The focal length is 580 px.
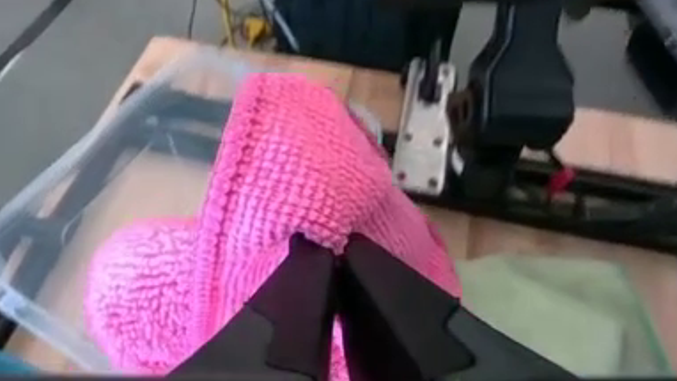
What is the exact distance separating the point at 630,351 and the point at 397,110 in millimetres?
318

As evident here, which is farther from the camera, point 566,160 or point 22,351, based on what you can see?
point 566,160

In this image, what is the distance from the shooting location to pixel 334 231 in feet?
0.324

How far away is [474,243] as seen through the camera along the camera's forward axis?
0.556 meters

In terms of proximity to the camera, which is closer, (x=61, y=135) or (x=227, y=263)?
(x=227, y=263)

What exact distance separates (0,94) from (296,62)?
1.541m

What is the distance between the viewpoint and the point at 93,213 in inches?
21.22

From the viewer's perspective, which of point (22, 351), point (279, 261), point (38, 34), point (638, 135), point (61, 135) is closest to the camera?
point (279, 261)

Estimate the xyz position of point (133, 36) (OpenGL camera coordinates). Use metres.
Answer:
(-0.759, 0.571, -2.033)

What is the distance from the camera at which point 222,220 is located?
4.09 inches

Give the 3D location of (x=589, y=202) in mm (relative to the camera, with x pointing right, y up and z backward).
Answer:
(238, -11, -576)

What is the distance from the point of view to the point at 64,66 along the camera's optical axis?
190.5 centimetres

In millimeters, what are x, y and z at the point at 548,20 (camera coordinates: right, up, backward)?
(159, 131, -447)

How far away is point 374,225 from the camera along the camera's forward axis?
4.31 inches

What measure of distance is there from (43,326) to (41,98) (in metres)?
1.744

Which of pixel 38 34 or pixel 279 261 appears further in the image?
pixel 38 34

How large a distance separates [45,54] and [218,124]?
1685 millimetres

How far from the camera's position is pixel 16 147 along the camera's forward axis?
1.660 metres

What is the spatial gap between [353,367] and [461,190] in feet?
1.594

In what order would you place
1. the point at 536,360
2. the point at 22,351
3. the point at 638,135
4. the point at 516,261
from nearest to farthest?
1. the point at 536,360
2. the point at 22,351
3. the point at 516,261
4. the point at 638,135

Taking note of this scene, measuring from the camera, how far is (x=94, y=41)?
1998mm

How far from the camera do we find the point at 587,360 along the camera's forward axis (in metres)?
0.428

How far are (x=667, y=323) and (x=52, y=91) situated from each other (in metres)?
1.853
